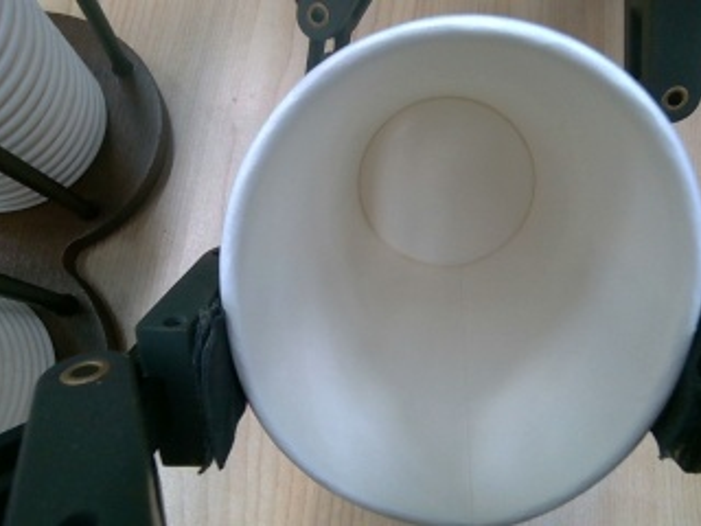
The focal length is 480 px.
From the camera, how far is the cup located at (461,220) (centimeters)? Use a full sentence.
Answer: The estimated depth of the cup located at (461,220) from the camera is 13.8 cm.
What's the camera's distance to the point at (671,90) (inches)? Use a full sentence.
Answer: Along the camera's viewing axis, the point at (671,90) is 3.5 in out.
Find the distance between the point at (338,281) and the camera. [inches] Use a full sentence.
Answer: The camera sees the point at (338,281) at a depth of 4.3 in.
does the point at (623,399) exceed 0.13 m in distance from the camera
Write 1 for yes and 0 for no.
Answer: 0
